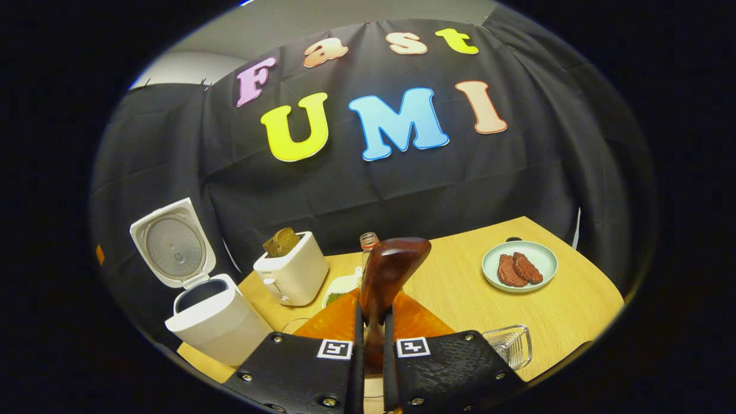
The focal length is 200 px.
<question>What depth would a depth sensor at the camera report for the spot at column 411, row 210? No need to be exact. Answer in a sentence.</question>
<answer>The estimated depth of the spot at column 411, row 210 from the camera is 76 cm.</answer>
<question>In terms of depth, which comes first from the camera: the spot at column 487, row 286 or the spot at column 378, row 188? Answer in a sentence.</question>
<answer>Out of the spot at column 487, row 286 and the spot at column 378, row 188, closest to the camera is the spot at column 487, row 286.</answer>
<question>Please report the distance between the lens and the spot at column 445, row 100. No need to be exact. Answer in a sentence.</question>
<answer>From the viewpoint of this photo, the spot at column 445, row 100 is 63 cm away.</answer>
